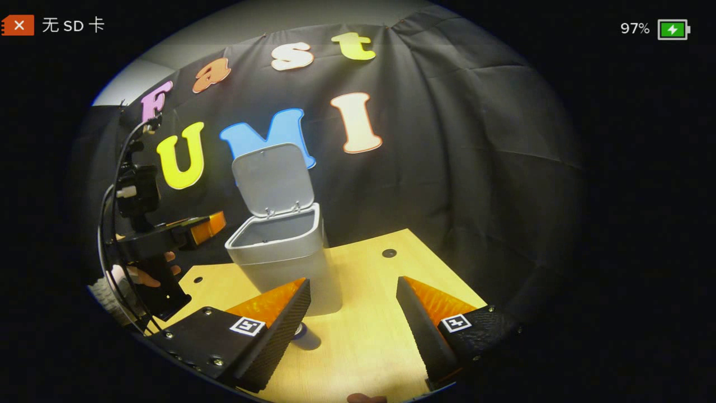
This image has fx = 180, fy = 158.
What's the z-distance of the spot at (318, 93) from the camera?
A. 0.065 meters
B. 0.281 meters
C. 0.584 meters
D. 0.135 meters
C. 0.584 meters
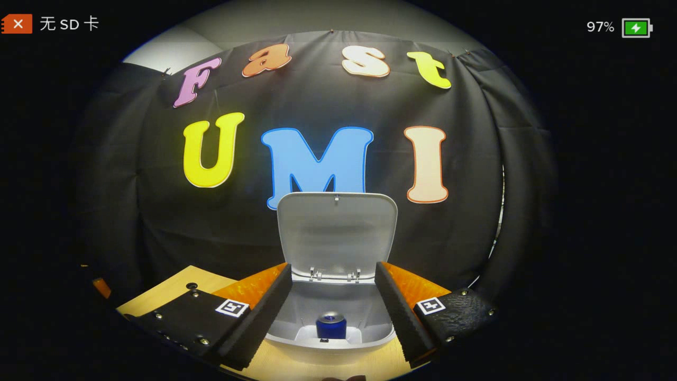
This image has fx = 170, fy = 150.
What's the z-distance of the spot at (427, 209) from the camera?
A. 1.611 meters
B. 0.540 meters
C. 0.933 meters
B. 0.540 meters
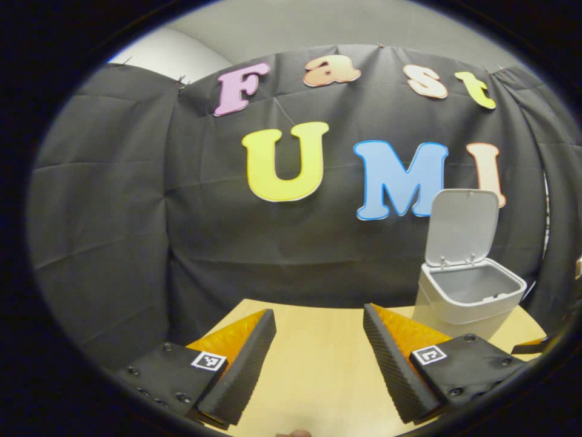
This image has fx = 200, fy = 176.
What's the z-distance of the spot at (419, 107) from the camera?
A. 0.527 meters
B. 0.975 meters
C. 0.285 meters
A. 0.527 meters
